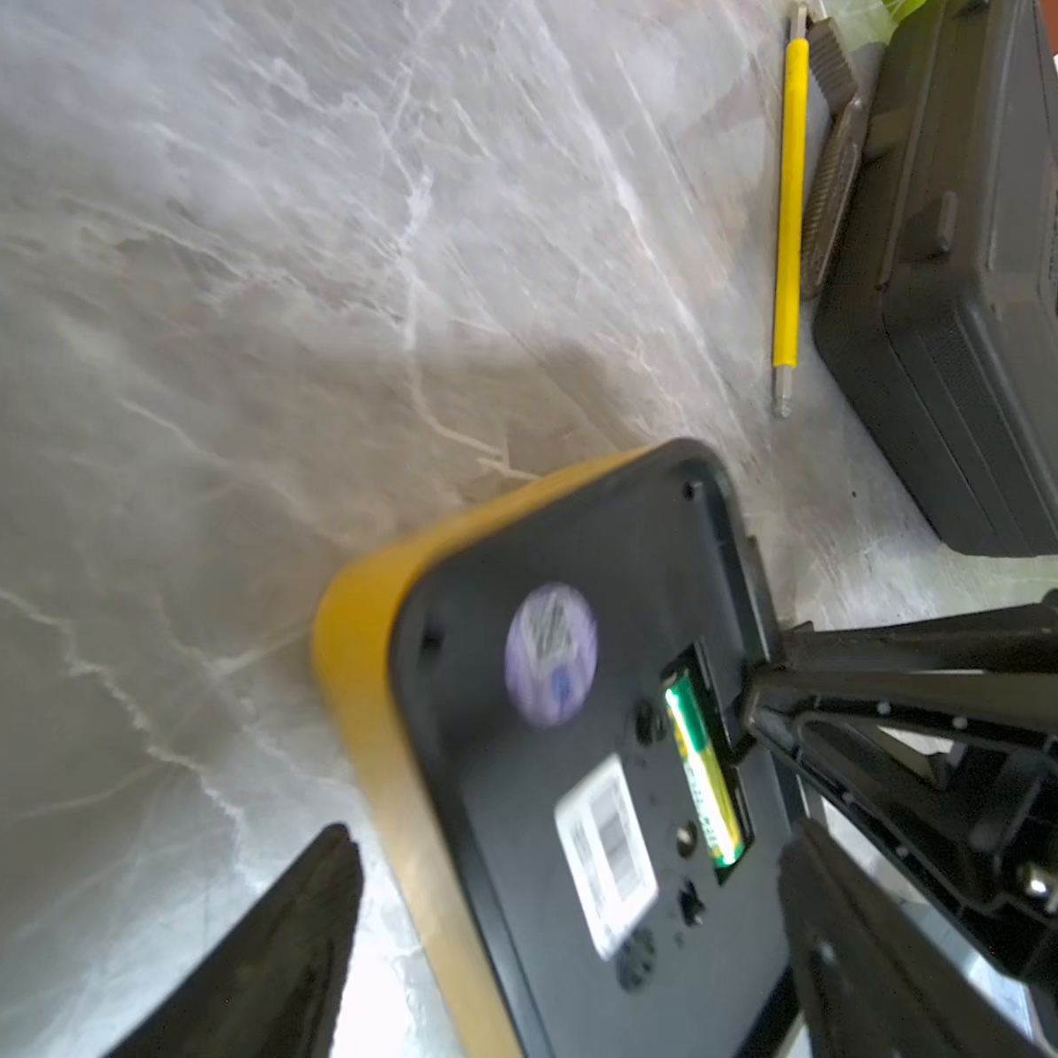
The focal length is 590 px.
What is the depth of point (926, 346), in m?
0.234
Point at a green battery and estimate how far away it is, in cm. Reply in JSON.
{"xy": [717, 809], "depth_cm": 14.6}
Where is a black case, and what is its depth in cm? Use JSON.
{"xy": [957, 295], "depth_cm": 22.0}
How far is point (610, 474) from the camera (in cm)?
12.9
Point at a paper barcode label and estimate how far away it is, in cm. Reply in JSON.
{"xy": [599, 831], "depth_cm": 12.2}
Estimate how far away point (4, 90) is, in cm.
9.7
